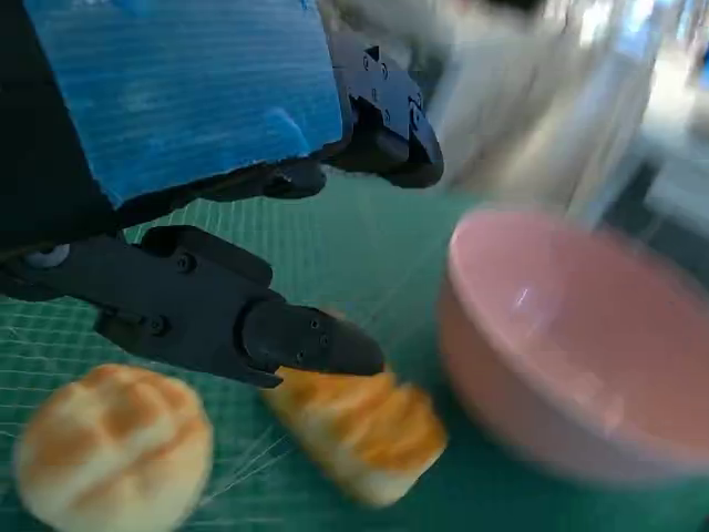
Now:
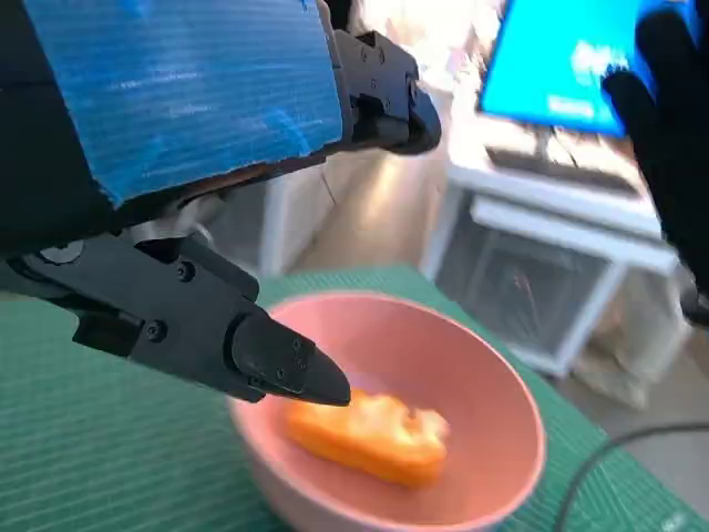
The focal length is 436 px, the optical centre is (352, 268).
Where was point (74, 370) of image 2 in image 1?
[252, 232]
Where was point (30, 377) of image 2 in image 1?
[219, 226]
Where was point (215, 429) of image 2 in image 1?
[365, 318]
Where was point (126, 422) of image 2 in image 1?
[291, 287]
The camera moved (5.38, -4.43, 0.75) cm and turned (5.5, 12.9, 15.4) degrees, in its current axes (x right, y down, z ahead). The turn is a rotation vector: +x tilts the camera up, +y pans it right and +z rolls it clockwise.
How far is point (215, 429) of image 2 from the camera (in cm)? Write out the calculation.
In image 1: (365, 318)
Lens distortion: small
With the camera's turn undone = (365, 318) rotated by (-5.5, -12.9, -15.4) degrees = (285, 370)
Disparity in x = 285 - 215 = 70 px
Pixels from centre = 285 - 352 = -67 px
Depth = (focal length · move right - pixels from centre · move ahead) / disparity = (436 · 5.38 - (-67) · 0.75) / 70 = (2345.68 - (-50.25)) / 70 = 2395.93 / 70 = 34.2 cm
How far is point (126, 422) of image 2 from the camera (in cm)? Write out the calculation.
In image 1: (291, 287)
Lens distortion: small
With the camera's turn undone = (291, 287) rotated by (-5.5, -12.9, -15.4) degrees = (200, 362)
Disparity in x = 200 - 126 = 74 px
Pixels from centre = 200 - 352 = -152 px
Depth = (focal length · move right - pixels from centre · move ahead) / disparity = (436 · 5.38 - (-152) · 0.75) / 74 = (2345.68 - (-114)) / 74 = 2459.68 / 74 = 33.2 cm
